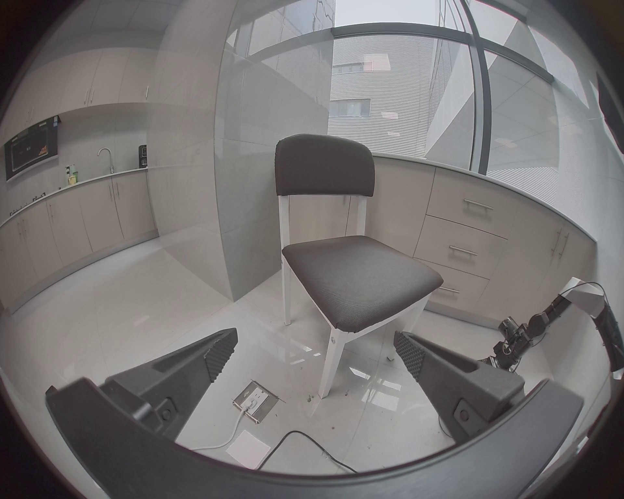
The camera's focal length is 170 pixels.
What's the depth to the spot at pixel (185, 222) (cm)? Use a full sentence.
The range from the camera to the spot at pixel (185, 222) is 82.9 centimetres.
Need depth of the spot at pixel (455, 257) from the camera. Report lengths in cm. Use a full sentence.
The spot at pixel (455, 257) sits 66.7 centimetres from the camera.
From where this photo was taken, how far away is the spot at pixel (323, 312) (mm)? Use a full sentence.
In camera coordinates, the spot at pixel (323, 312) has a depth of 326 millimetres.
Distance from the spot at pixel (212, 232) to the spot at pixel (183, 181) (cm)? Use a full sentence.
The spot at pixel (212, 232) lies at a distance from the spot at pixel (183, 181) of about 34.2 centimetres.
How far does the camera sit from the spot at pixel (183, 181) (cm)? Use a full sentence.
The spot at pixel (183, 181) is at a depth of 70.1 centimetres.
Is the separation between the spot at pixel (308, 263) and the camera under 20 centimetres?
no
